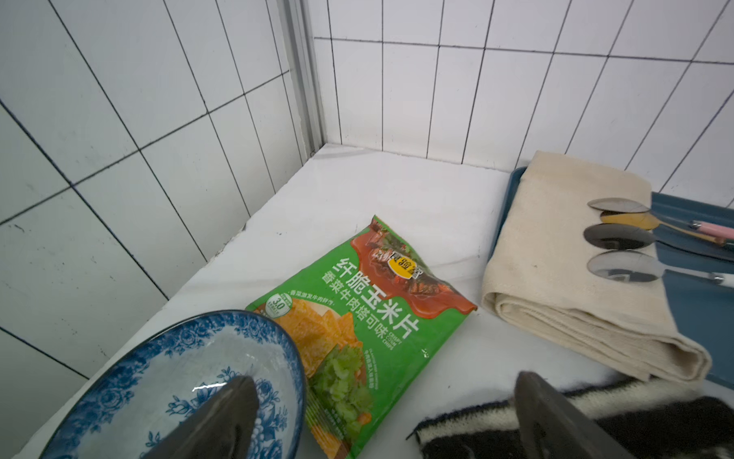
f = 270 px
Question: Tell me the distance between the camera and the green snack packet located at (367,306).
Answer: ~22.8 cm

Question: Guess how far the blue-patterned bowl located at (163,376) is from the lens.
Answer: ~18.1 cm

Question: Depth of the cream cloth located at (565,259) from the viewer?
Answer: ~24.4 cm

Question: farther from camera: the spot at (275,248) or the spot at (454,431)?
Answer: the spot at (275,248)

